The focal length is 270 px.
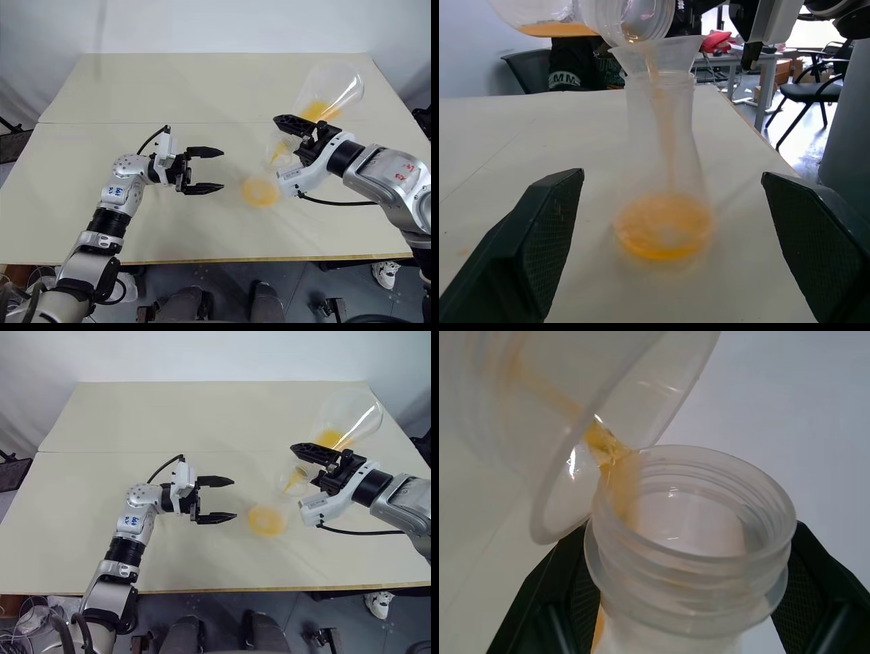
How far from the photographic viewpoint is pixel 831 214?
6.5 centimetres

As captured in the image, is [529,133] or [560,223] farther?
[529,133]

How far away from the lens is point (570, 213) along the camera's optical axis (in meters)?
0.09

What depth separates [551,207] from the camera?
0.07m

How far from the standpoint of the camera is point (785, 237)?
0.09 m

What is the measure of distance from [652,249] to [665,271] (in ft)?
0.07

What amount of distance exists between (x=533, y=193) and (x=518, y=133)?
0.47m

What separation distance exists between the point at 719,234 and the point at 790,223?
0.15 metres

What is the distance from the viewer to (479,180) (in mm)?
338

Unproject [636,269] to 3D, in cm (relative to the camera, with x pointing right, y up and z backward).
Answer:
(-1.3, -8.1, -20.2)

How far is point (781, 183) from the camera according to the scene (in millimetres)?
89

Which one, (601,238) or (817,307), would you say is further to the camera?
(601,238)

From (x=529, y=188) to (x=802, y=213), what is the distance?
7.8cm

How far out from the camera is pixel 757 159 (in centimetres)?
35.8

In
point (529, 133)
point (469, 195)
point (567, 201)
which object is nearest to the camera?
point (567, 201)

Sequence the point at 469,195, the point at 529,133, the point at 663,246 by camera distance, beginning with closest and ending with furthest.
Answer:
1. the point at 663,246
2. the point at 469,195
3. the point at 529,133

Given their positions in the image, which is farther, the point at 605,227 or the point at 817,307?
the point at 605,227

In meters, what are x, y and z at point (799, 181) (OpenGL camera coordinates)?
(0.046, -0.006, -0.083)

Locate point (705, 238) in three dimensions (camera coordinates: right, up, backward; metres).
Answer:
(0.044, -0.064, -0.226)

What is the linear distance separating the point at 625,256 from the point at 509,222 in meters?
0.16

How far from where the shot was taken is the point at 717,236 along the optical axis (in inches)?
8.94

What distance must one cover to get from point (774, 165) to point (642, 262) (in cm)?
22.4

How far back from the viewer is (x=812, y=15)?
0.796ft
